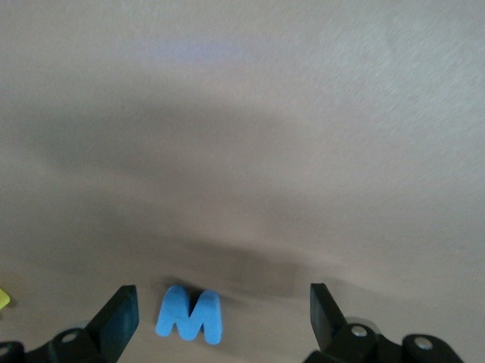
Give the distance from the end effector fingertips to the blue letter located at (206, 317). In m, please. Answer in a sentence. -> The distance from the fingertips to the blue letter located at (206, 317) is 0.02 m.
